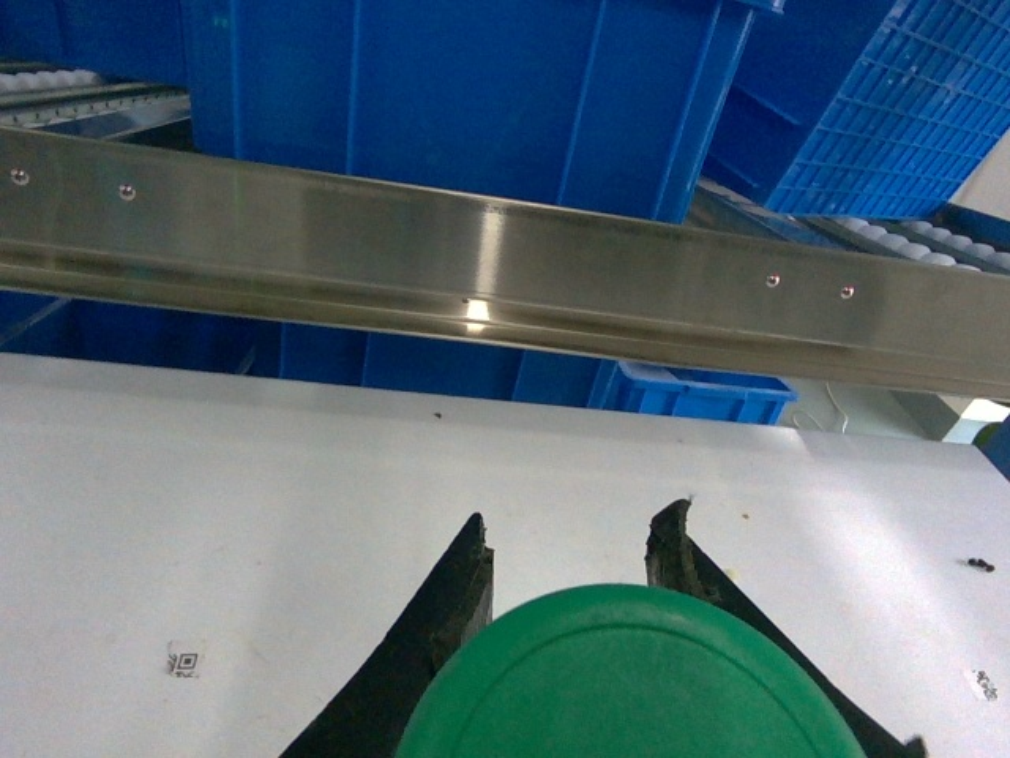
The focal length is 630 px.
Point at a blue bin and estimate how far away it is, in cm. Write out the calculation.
Pixel: (579, 103)
Endpoints: (193, 110), (718, 110)
Apparent size = 718 - 193 = 525 px
Actual size ~ 32.1 cm
Distance = focal length * actual size / apparent size = 630 * 32.1 / 525 = 38.5 cm
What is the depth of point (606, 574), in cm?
40.0
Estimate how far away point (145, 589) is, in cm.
33.7
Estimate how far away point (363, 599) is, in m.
0.356
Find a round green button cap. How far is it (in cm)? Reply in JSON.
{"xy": [608, 670], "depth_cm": 6.5}
